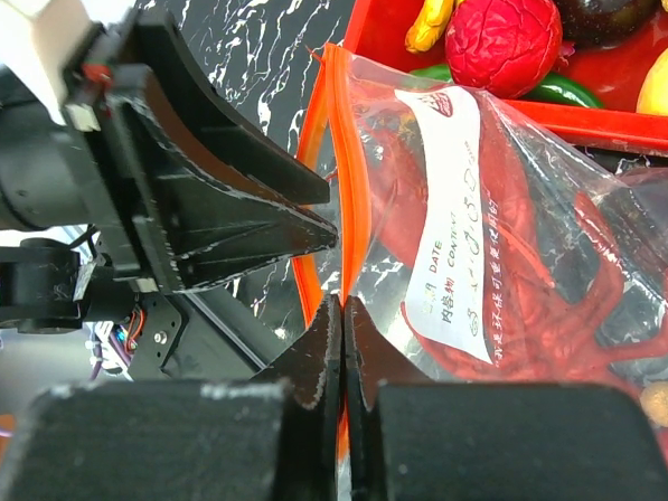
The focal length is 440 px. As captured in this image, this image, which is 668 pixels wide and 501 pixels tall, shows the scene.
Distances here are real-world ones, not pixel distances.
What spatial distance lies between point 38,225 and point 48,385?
0.536 meters

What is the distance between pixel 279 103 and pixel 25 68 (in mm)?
319

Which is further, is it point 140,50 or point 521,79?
point 521,79

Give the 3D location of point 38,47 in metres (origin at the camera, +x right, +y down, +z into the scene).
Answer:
(-0.090, -0.062, 0.135)

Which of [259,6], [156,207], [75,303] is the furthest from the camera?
[259,6]

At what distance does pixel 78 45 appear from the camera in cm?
15.5

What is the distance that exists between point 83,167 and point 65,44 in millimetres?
41

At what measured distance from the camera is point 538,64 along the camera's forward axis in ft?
0.782

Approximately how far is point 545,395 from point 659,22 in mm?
333

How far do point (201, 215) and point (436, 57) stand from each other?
249 millimetres

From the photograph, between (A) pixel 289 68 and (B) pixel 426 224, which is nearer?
(B) pixel 426 224

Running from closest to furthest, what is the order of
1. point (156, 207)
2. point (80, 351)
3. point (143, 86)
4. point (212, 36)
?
point (143, 86), point (156, 207), point (212, 36), point (80, 351)

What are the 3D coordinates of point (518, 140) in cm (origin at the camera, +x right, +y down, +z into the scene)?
(9.8, -5.8, 22.7)

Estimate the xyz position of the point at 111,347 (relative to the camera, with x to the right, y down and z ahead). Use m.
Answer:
(-0.273, 0.119, 0.544)

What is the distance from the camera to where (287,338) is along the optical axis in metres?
0.405

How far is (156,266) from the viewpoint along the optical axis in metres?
0.192

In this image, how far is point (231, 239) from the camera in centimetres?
20.4

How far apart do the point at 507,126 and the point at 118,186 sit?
0.188 metres

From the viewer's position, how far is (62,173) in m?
0.172

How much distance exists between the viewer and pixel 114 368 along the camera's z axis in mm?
534

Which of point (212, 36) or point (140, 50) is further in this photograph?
point (212, 36)

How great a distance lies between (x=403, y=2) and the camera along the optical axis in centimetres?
32.3

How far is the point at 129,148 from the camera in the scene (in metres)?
0.151
